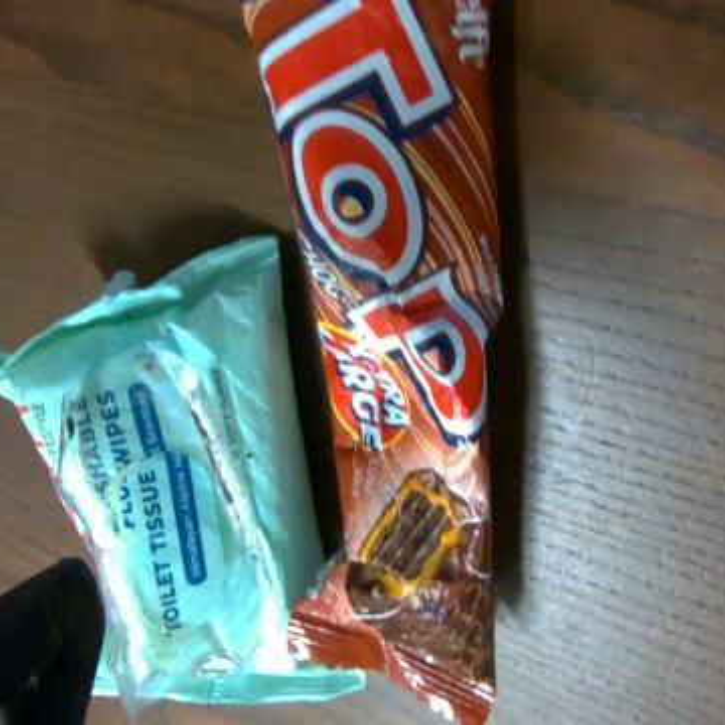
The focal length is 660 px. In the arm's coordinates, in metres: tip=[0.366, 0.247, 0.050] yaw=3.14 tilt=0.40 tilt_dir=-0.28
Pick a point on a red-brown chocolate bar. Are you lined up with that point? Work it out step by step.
Red-brown chocolate bar: pixel (399, 303)
Where the gripper would land: (483, 481)
Error right in the picture ≈ -0.017 m
Error up in the picture ≈ 0.035 m
Picture right, in the arm's axes = (cos(yaw), sin(yaw)) = (cos(3.14), sin(3.14)) = (-1.000, 0.002)
Picture up, in the arm's axes = (-sin(yaw), cos(yaw)) = (-0.002, -1.000)
Move = error right * picture right + error up * picture up = -0.017 * (-1.000, 0.002) + 0.035 * (-0.002, -1.000) = (0.017, -0.035) m
New position = tip + move = (0.366, 0.247) + (0.017, -0.035) = (0.383, 0.212) m
Distance to move = sqrt(0.017^2 + (-0.035)^2) = 0.039 m
Lined up (within 0.02 m)? 0.039 >= 0.02, so no
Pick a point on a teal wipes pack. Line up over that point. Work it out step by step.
Teal wipes pack: pixel (186, 484)
Where the gripper would land: (483, 481)
Error right in the picture ≈ -0.067 m
Error up in the picture ≈ -0.011 m
Picture right, in the arm's axes = (cos(yaw), sin(yaw)) = (cos(3.14), sin(3.14)) = (-1.000, 0.002)
Picture up, in the arm's axes = (-sin(yaw), cos(yaw)) = (-0.002, -1.000)
Move = error right * picture right + error up * picture up = -0.067 * (-1.000, 0.002) + (-0.011) * (-0.002, -1.000) = (0.067, 0.011) m
New position = tip + move = (0.366, 0.247) + (0.067, 0.011) = (0.433, 0.258) m
Distance to move = sqrt(0.067^2 + 0.011^2) = 0.068 m
Already lined up (within 0.02 m)? 0.068 >= 0.02, so no
